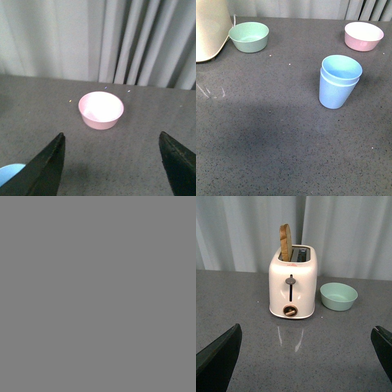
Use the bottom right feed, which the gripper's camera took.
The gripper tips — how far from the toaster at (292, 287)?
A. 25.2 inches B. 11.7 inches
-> B.
